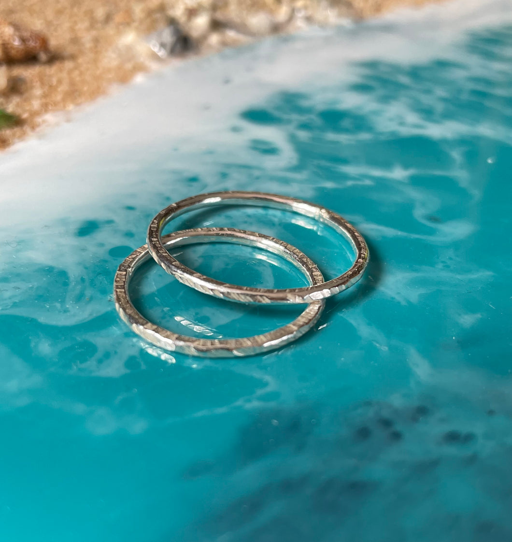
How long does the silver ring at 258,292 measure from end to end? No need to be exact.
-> 2 centimeters
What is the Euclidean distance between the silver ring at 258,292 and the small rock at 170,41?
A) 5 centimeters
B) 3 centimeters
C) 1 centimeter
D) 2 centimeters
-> A)
